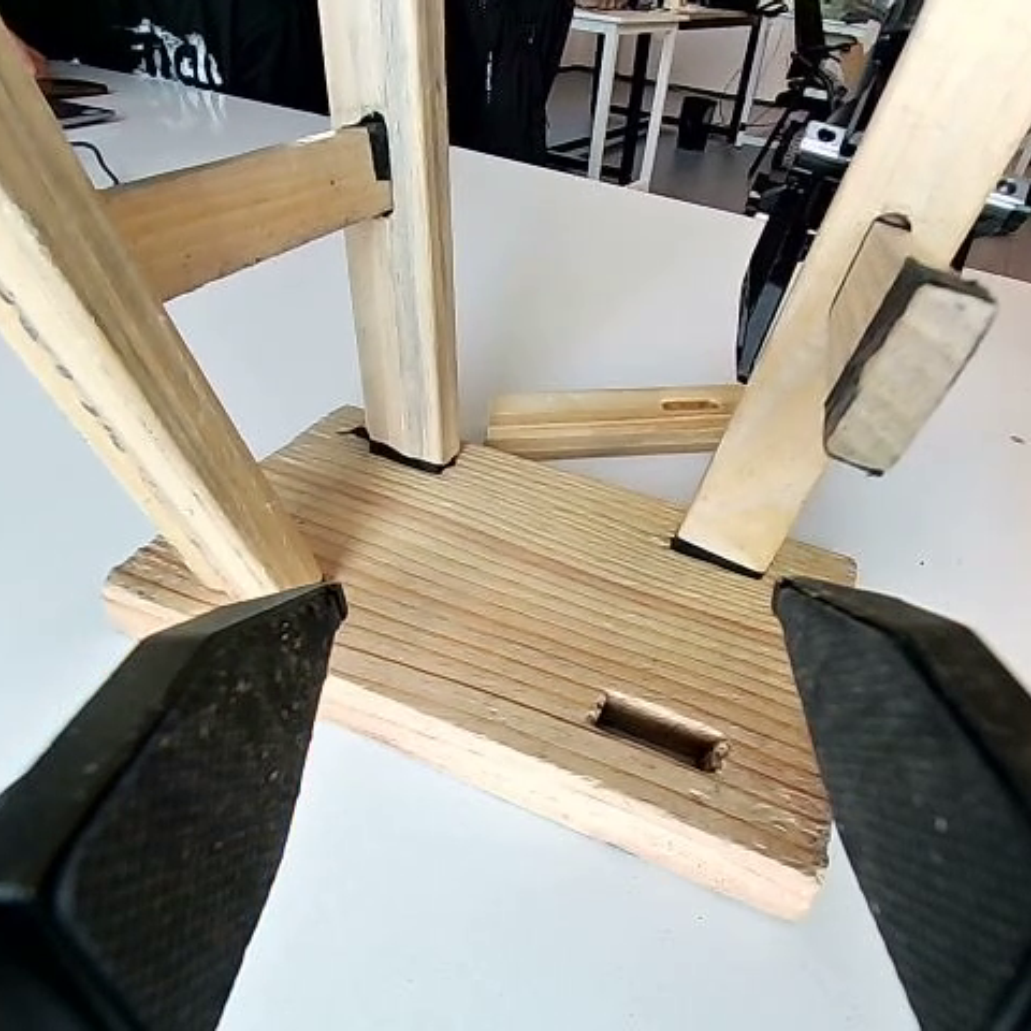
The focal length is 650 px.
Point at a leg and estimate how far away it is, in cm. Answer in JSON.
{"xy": [383, 48], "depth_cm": 19.0}
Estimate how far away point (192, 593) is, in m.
0.207
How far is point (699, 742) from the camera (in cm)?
18.9
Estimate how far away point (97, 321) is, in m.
0.131
